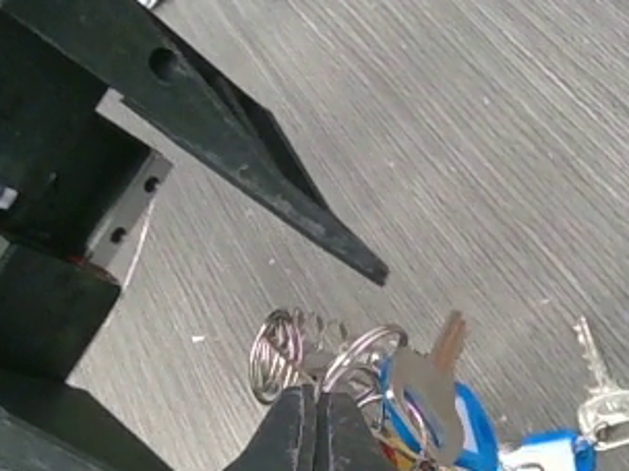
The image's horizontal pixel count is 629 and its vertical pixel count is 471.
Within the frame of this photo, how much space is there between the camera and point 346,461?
4.05 inches

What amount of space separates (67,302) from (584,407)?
196 mm

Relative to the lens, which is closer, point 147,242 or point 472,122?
point 472,122

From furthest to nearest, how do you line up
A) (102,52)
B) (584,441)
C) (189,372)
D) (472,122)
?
(189,372), (472,122), (584,441), (102,52)

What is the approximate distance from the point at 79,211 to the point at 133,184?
19 millimetres

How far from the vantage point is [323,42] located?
45.2 centimetres

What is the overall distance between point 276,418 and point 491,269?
0.242m

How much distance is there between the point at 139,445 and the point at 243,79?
0.277 meters

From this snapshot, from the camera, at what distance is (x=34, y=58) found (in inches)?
8.22

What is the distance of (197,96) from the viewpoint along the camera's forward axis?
211 millimetres

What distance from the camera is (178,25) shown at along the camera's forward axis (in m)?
0.524

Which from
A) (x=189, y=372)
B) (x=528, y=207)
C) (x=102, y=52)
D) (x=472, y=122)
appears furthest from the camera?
(x=189, y=372)

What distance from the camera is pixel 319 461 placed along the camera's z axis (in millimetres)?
105

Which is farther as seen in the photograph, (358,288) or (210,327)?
(210,327)

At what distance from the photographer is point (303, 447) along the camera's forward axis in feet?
0.360

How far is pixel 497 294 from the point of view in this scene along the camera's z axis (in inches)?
13.64

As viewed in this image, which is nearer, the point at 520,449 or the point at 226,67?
the point at 520,449

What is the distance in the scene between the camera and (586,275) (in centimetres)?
32.9

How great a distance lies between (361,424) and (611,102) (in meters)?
0.271

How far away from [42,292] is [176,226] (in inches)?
8.78

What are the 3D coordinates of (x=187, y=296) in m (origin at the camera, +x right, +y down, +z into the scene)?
(-0.069, 0.034, 0.442)

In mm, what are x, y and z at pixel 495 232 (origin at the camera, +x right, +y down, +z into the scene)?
(80, -1, 358)

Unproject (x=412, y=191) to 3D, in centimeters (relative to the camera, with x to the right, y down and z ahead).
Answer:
(4.7, -2.0, 38.8)
